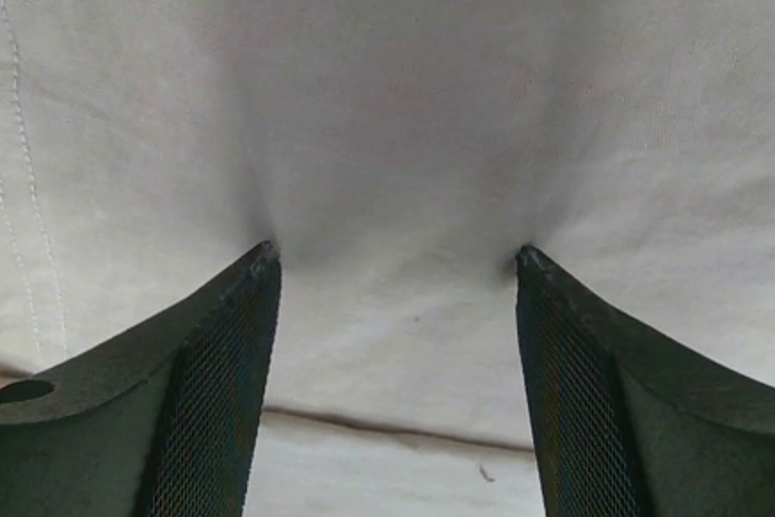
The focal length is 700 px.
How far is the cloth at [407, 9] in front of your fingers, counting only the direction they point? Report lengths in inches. 0.5 in
